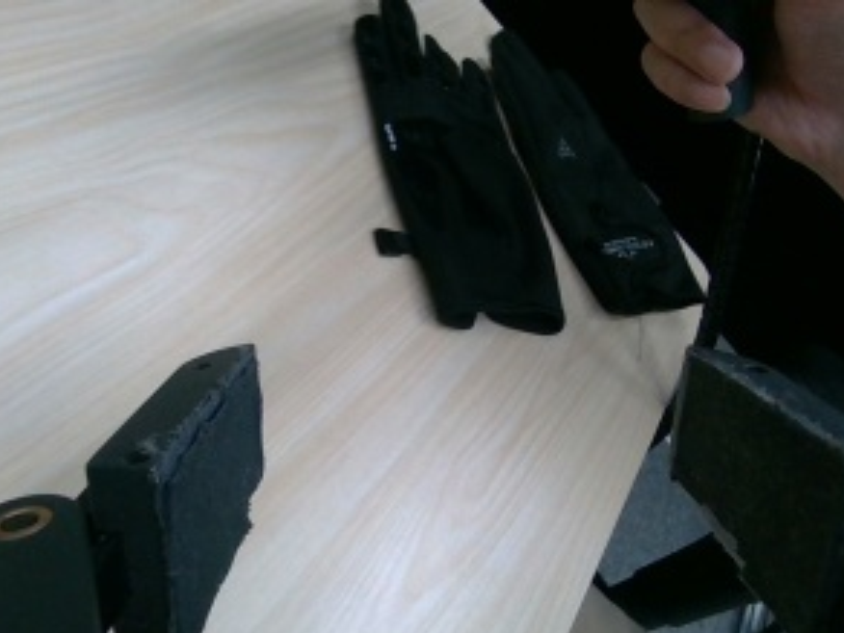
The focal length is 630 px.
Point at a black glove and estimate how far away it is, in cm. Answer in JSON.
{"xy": [605, 218], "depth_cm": 39.6}
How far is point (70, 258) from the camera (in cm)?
21.7
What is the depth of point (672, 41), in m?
0.226
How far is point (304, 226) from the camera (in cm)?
27.8
